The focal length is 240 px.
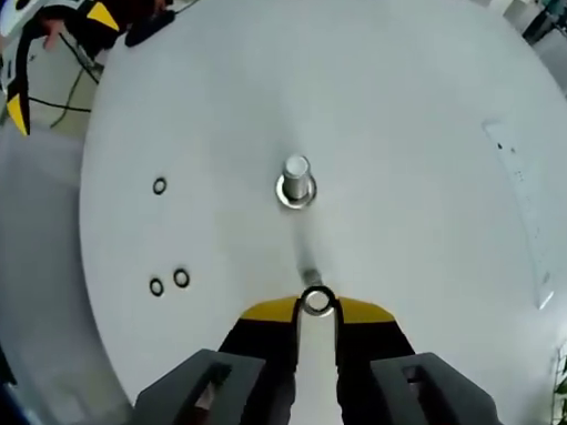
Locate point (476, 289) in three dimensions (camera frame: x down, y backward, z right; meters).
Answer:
(0.089, -0.182, 0.205)

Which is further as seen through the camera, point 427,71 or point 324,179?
point 427,71

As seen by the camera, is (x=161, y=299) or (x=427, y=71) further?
(x=427, y=71)

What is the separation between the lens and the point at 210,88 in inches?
9.84

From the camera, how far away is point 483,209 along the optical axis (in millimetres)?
199

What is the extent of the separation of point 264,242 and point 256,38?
278 mm

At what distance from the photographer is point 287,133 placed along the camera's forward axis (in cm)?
23.0

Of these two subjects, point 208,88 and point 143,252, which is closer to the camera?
point 143,252

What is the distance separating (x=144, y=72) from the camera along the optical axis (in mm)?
270

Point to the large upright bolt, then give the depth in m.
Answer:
(296, 183), 0.163 m

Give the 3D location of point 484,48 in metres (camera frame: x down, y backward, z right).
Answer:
(-0.334, -0.256, 0.403)

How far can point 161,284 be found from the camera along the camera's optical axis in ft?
0.680

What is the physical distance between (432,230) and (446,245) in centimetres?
2.4

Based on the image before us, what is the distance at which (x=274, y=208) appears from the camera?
215 millimetres

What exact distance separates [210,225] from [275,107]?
141mm

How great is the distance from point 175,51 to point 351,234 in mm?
359

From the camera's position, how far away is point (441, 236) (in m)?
0.198

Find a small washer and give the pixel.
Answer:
(317, 301)

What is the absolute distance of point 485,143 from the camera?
0.215 m
